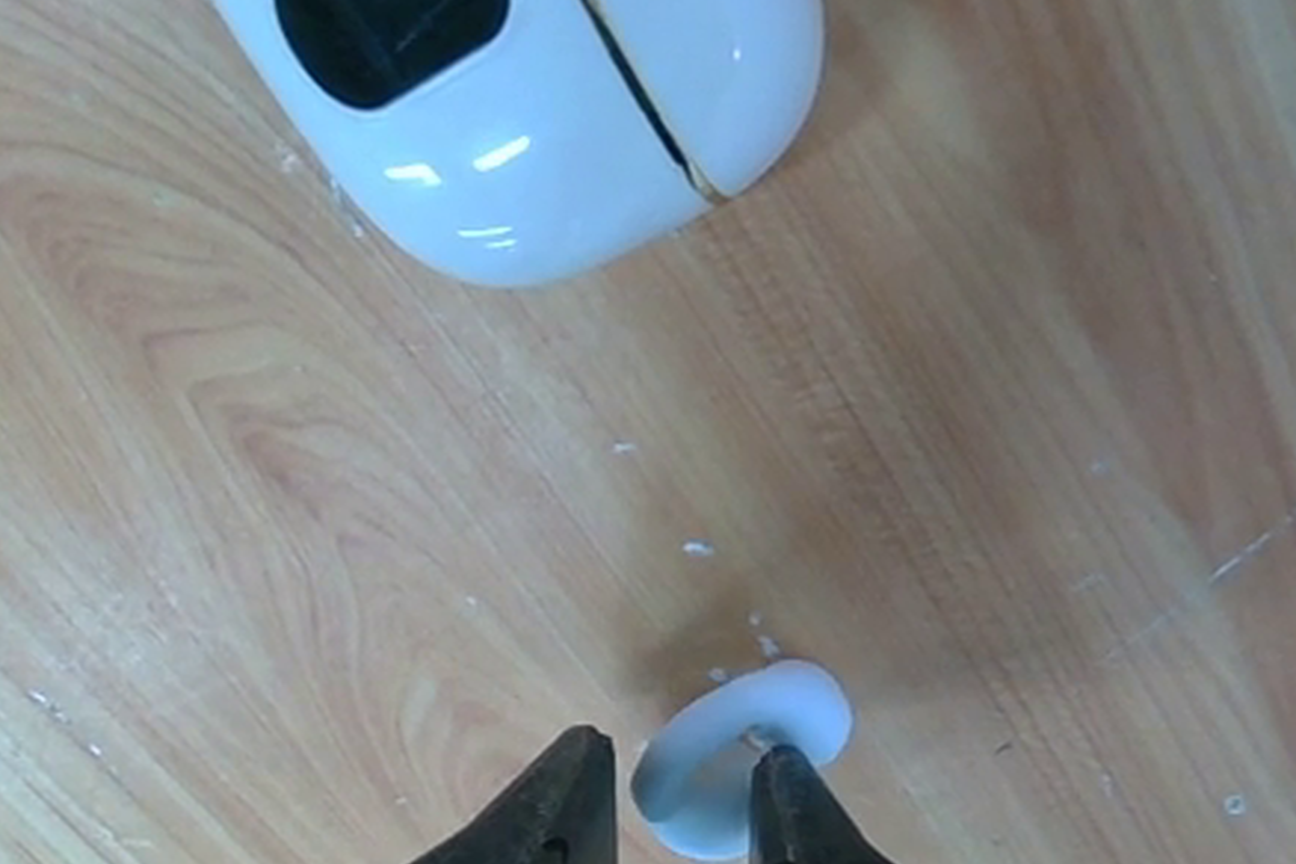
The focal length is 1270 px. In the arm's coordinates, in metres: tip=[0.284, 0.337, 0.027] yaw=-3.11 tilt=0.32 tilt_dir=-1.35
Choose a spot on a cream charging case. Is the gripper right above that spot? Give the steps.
Cream charging case: at (537, 60)
Where the gripper would land: (684, 724)
Error right in the picture ≈ -0.008 m
Error up in the picture ≈ 0.078 m
Picture right, in the arm's axes = (cos(yaw), sin(yaw)) = (cos(-3.11), sin(-3.11)) = (-1.000, -0.032)
Picture up, in the arm's axes = (-sin(yaw), cos(yaw)) = (0.032, -1.000)
Move = error right × picture right + error up × picture up = -0.008 × (-1.000, -0.032) + 0.078 × (0.032, -1.000) = (0.010, -0.078) m
New position = tip + move = (0.284, 0.337) + (0.010, -0.078) = (0.294, 0.259) m
Distance to move = √(0.010² + (-0.078)²) = 0.079 m
Lined up (within 0.02 m)? 0.079 ≥ 0.02, so no
